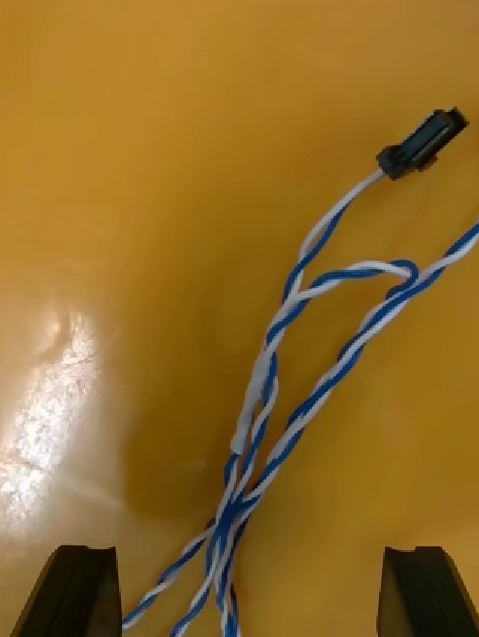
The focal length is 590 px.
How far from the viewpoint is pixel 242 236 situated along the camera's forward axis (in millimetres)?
99

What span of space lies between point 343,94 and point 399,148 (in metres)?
0.014

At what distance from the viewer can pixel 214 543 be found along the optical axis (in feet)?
0.384

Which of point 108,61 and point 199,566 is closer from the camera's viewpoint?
point 108,61

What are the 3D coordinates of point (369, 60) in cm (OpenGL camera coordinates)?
(2.0, 4.0, -8.9)

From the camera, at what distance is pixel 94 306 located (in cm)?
10.5

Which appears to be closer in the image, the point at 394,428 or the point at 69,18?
the point at 69,18

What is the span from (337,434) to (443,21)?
2.86 inches

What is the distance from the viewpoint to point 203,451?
114mm

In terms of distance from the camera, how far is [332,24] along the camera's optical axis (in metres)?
0.087

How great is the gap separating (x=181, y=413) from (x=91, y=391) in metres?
0.017

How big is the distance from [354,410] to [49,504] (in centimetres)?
6.3

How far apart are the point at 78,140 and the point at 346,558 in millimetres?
95

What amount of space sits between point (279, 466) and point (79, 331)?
4.5cm

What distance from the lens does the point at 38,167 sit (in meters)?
0.097

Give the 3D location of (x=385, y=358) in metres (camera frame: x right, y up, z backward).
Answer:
(0.026, -0.007, -0.106)

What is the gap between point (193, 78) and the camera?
9.1 cm

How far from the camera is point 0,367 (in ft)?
0.361

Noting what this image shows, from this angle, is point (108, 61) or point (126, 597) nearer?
point (108, 61)

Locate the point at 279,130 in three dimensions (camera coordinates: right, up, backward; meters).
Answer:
(0.006, 0.030, -0.093)

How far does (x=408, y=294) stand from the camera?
0.100 metres
